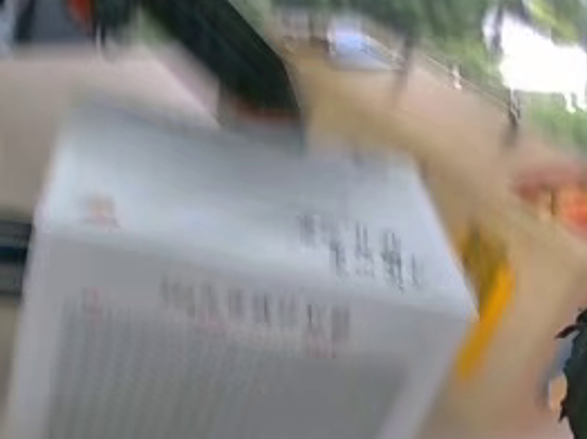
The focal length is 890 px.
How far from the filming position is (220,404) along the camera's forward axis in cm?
34.3

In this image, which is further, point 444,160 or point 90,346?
point 444,160

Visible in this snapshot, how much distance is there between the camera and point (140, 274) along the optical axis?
31.4 centimetres

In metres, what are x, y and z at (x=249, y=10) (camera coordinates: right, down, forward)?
(-0.019, -0.084, 0.365)

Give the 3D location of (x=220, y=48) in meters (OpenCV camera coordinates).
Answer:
(-0.030, -0.068, 0.359)

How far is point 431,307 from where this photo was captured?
13.14 inches

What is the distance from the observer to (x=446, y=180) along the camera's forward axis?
485 millimetres

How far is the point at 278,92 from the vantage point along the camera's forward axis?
0.39 m

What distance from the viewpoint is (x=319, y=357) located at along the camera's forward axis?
338 millimetres

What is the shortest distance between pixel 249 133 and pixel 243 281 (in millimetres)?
101

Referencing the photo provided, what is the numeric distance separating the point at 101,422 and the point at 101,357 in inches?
1.28

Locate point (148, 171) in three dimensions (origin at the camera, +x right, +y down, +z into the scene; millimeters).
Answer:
(-58, -19, 348)

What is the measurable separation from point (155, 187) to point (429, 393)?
134mm

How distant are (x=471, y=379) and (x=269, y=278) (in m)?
0.21

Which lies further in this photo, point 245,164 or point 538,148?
point 538,148

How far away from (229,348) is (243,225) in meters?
0.05

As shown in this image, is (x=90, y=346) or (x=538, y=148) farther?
(x=538, y=148)

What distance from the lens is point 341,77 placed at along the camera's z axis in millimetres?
538

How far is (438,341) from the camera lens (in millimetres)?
341

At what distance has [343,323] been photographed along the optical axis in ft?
1.09

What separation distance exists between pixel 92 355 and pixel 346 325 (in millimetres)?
96
